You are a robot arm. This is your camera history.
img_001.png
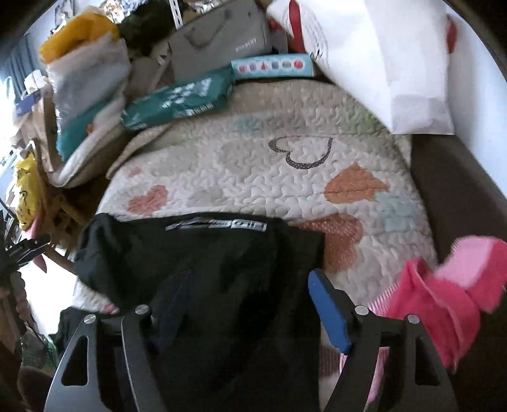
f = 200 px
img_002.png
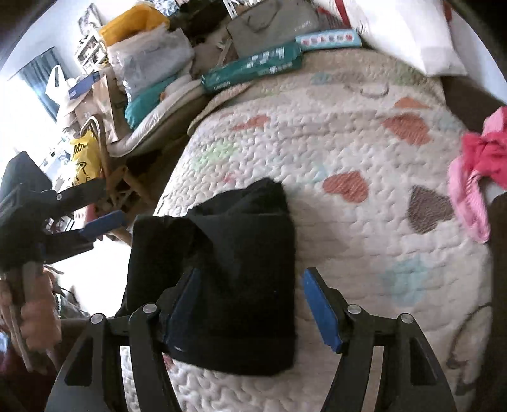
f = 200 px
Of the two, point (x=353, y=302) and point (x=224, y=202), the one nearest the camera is point (x=353, y=302).
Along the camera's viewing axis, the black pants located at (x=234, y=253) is 17.0 cm out.
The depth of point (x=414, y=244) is 15.6 cm.
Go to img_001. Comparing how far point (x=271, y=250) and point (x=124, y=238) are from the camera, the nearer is point (x=271, y=250).
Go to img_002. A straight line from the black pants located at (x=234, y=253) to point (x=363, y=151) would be 24.1 cm long.
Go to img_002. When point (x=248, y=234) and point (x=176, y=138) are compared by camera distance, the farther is point (x=176, y=138).
